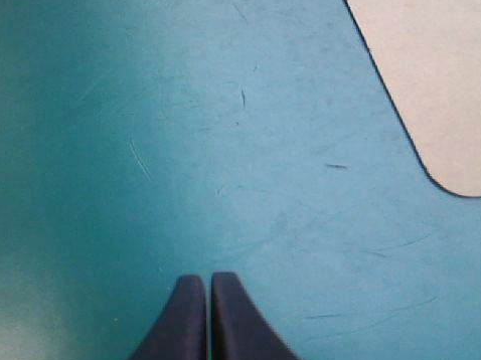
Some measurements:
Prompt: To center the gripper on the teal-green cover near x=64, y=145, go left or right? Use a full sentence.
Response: In this image, the teal-green cover near x=64, y=145 sits on the gripper's left.

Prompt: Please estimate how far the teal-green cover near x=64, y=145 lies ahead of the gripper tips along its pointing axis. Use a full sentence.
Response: Ignoring sideways offset, the teal-green cover near x=64, y=145 is ahead of the fingertips along the gripper's pointing direction by 105 mm.

